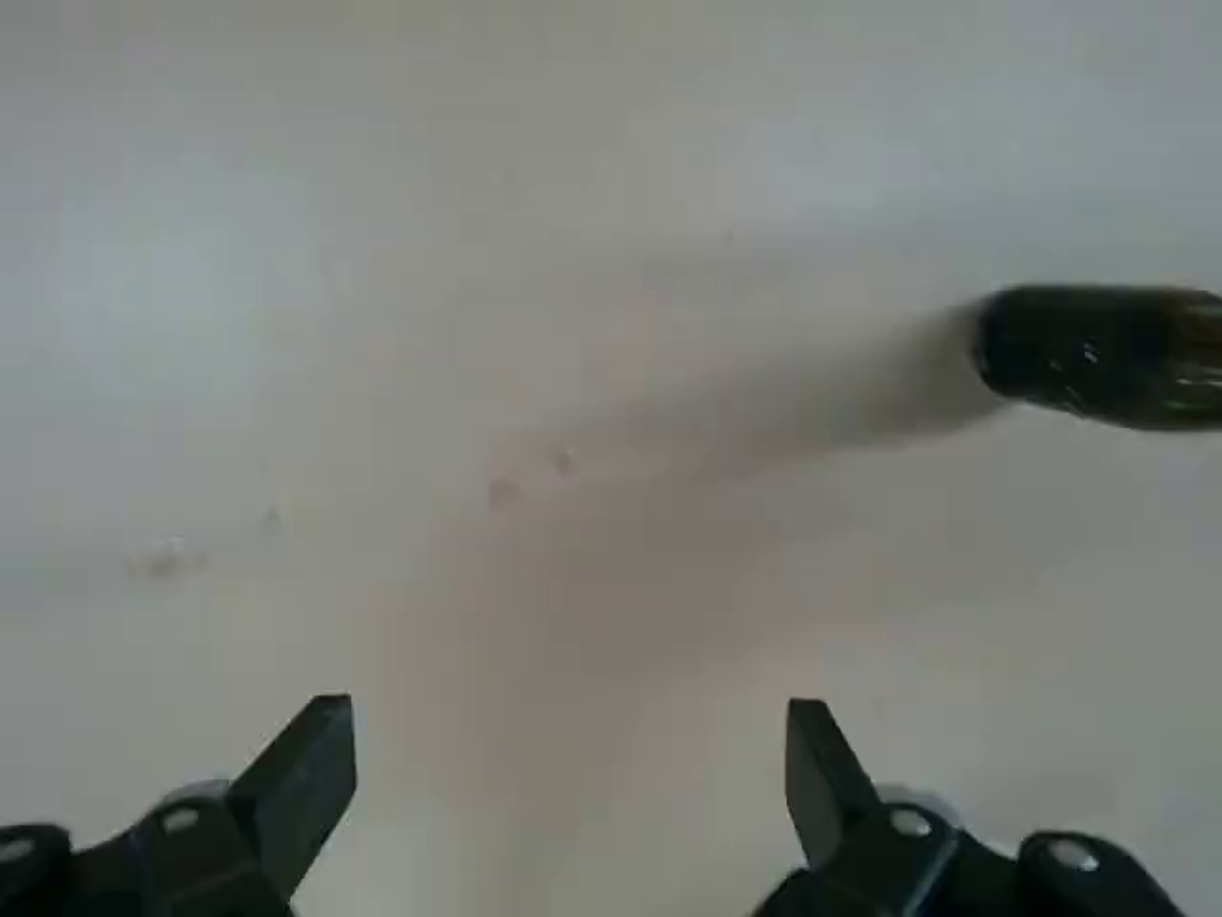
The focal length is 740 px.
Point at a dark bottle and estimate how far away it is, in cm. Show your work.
Position in the image: (1117, 354)
Edges: (1097, 287), (1097, 419)
Apparent span = 419 - 287 = 132 px
Physical span ≈ 8.3 cm
Depth = focal length * physical span / apparent span = 740 * 8.3 / 132 = 46.5 cm
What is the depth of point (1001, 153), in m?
0.511
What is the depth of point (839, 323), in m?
0.521
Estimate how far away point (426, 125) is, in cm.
44.1
